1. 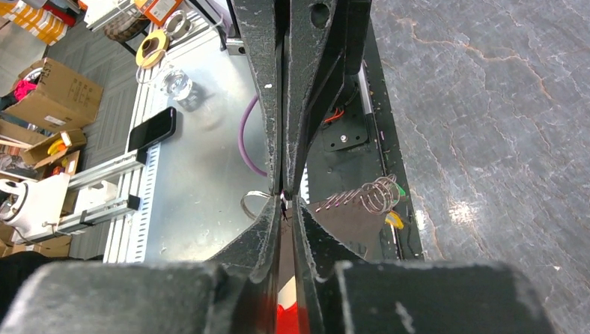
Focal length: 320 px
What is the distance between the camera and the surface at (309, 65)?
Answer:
129 mm
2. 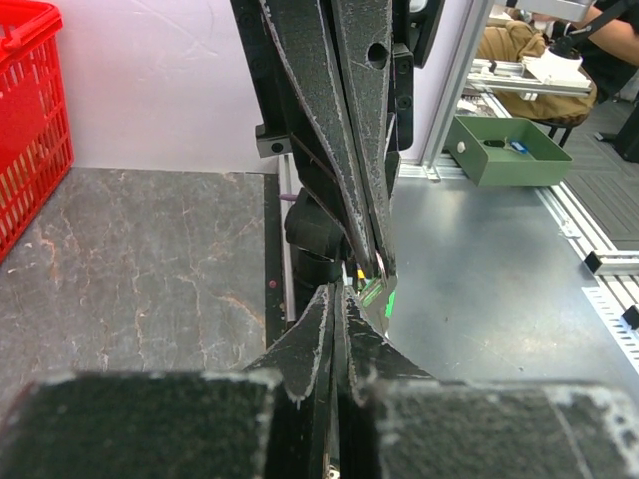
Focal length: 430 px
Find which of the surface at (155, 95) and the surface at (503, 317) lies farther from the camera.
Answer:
The surface at (155, 95)
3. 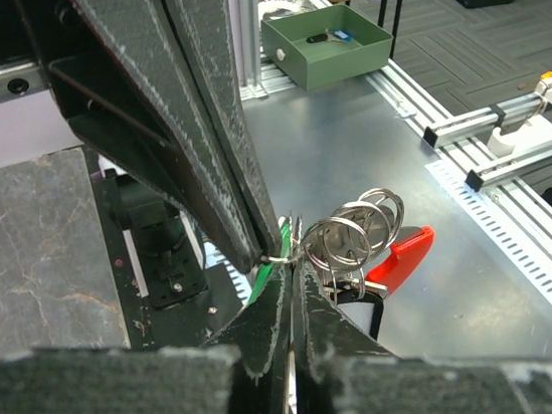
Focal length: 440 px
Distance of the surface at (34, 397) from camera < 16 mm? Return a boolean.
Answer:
False
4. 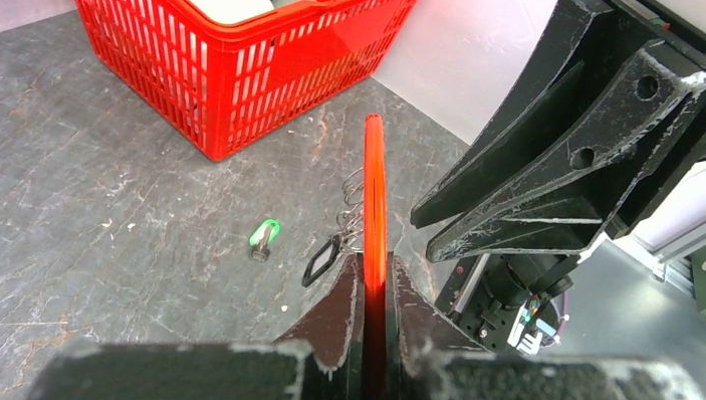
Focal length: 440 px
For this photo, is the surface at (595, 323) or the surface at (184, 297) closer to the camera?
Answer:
The surface at (184, 297)
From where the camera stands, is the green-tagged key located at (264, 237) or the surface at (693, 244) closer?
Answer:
The green-tagged key located at (264, 237)
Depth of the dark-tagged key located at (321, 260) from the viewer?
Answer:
568 mm
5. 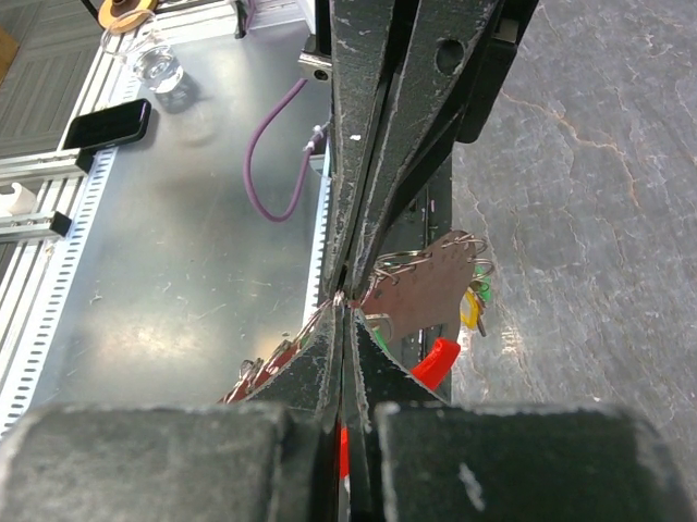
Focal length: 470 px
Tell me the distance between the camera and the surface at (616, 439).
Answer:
32 mm
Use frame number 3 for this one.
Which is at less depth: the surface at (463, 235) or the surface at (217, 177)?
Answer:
The surface at (217, 177)
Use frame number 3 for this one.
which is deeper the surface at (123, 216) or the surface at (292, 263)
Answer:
The surface at (123, 216)
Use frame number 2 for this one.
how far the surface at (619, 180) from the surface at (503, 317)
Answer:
2479 mm
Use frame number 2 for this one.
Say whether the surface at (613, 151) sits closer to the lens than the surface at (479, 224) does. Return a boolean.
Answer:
False
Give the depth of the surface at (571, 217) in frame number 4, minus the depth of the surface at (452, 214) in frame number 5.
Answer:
-324 mm
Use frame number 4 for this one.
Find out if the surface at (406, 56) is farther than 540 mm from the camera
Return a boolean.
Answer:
True
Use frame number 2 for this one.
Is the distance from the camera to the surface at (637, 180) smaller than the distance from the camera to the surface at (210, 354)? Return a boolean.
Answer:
False
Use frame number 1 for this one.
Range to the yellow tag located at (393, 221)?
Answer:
425 mm
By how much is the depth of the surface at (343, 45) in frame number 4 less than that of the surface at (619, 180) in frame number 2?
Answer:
1865 mm
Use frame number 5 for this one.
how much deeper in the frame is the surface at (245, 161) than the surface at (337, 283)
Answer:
470 mm
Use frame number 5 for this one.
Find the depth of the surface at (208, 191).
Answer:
623 mm
